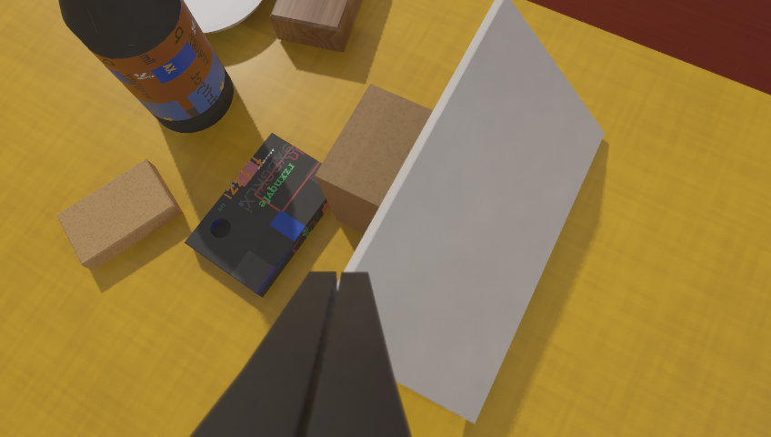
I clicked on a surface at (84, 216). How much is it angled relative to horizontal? 0°
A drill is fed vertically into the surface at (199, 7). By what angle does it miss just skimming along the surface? 90°
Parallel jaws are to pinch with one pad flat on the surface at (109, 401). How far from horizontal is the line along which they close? 90°
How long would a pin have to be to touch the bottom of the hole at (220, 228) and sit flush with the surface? 5 mm
